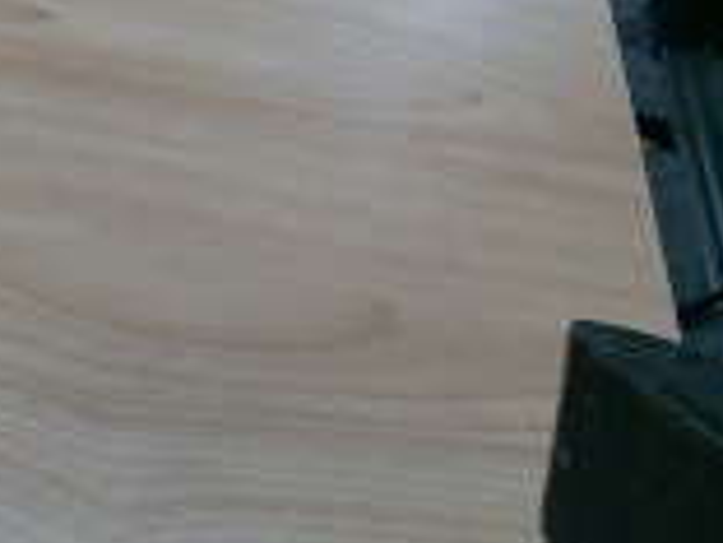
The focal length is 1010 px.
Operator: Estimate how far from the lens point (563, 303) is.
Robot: 8.5 in
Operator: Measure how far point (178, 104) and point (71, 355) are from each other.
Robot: 2.5 in
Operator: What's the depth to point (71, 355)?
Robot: 6.6 in
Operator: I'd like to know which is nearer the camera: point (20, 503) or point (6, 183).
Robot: point (20, 503)
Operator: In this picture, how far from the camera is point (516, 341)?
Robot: 8.1 in
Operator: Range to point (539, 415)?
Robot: 7.8 in
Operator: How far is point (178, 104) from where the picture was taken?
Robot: 8.1 in
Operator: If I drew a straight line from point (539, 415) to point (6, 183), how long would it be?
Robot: 4.3 in
